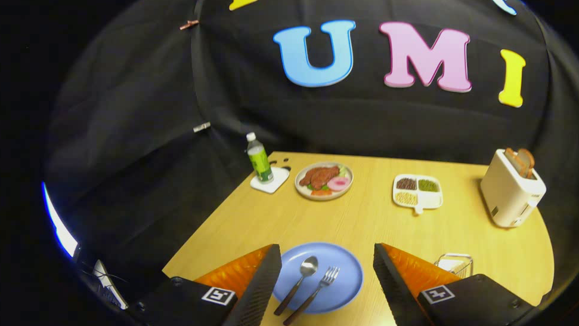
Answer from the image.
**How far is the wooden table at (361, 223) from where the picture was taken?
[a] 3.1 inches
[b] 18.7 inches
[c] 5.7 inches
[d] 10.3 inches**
b

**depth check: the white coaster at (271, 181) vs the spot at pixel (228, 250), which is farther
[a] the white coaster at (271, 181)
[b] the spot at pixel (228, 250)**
a

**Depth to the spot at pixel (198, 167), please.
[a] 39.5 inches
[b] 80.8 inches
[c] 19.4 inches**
a

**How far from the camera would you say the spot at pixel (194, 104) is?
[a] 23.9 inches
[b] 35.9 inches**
b

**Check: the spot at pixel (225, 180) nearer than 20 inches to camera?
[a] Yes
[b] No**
b

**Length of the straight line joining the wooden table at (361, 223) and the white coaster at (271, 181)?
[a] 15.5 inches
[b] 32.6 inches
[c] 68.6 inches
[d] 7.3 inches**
a

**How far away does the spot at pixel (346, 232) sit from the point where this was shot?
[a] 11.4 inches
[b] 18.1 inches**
b

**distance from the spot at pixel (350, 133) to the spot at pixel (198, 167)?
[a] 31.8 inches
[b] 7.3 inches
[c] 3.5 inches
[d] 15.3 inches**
a

